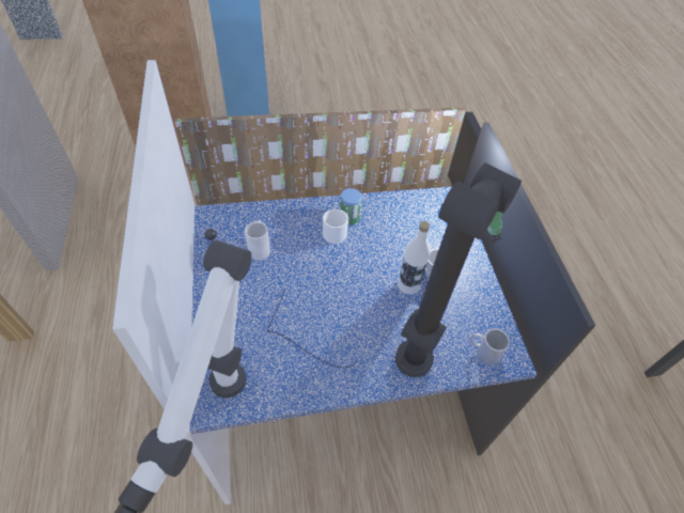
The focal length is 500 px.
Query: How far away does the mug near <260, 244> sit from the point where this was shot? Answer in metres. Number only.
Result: 1.61
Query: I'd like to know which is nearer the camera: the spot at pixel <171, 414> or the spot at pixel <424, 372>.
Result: spot at pixel <171, 414>
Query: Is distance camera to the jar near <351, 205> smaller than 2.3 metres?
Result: Yes.
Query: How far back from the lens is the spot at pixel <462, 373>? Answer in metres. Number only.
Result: 1.45
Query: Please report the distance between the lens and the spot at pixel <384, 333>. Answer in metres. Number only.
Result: 1.52
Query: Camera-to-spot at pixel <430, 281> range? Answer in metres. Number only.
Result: 1.15
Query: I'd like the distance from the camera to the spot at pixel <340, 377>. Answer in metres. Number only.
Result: 1.43
